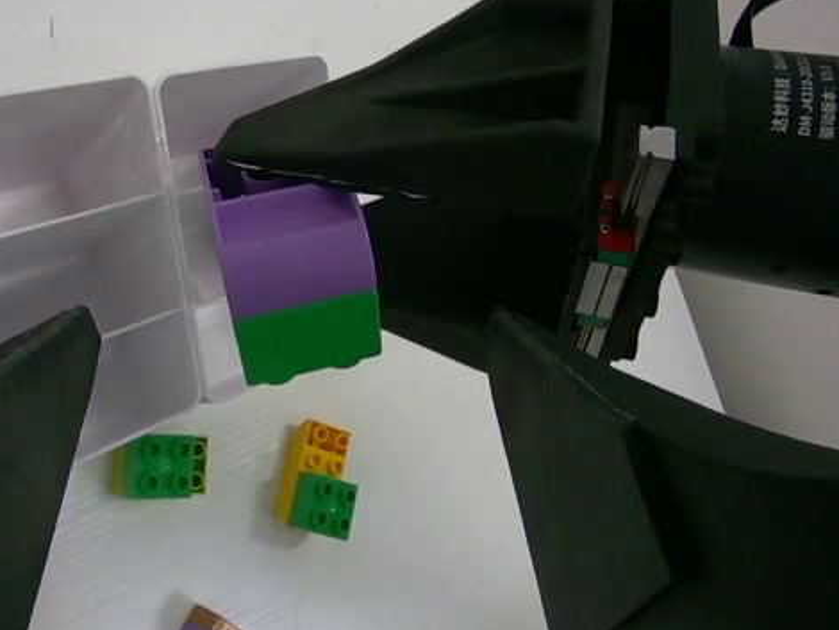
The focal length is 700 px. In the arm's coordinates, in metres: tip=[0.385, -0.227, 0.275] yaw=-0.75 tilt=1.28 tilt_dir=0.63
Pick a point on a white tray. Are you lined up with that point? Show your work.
White tray: pixel (52, 200)
Where the gripper would land if it went straight down: (282, 327)
Gap right in the picture ≈ -0.008 m
Gap up in the picture ≈ 0.121 m
Picture right, in the arm's axes = (cos(yaw), sin(yaw)) = (cos(-0.75), sin(-0.75)) = (0.732, -0.682)
Picture up, in the arm's axes = (-sin(yaw), cos(yaw)) = (0.682, 0.732)
Move = gap right × picture right + gap up × picture up = -0.008 × (0.732, -0.682) + 0.121 × (0.682, 0.732) = (0.077, 0.094) m
Target = tip + move = (0.385, -0.227) + (0.077, 0.094) = (0.462, -0.133) m
Length of the move = √(0.077² + 0.094²) = 0.122 m
Lined up (within 0.02 m)? 0.122 ≥ 0.02, so no
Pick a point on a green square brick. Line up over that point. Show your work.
Green square brick: pixel (322, 500)
Where the gripper would land if it went straight down: (282, 327)
Gap right in the picture ≈ 0.155 m
Gap up in the picture ≈ -0.036 m
Picture right, in the arm's axes = (cos(yaw), sin(yaw)) = (cos(-0.75), sin(-0.75)) = (0.732, -0.682)
Picture up, in the arm's axes = (-sin(yaw), cos(yaw)) = (0.682, 0.732)
Move = gap right × picture right + gap up × picture up = 0.155 × (0.732, -0.682) + (-0.036) × (0.682, 0.732) = (0.089, -0.132) m
Target = tip + move = (0.385, -0.227) + (0.089, -0.132) = (0.474, -0.359) m
Length of the move = √(0.089² + (-0.132)²) = 0.159 m
Lined up before moving (within 0.02 m)? 0.159 ≥ 0.02, so no
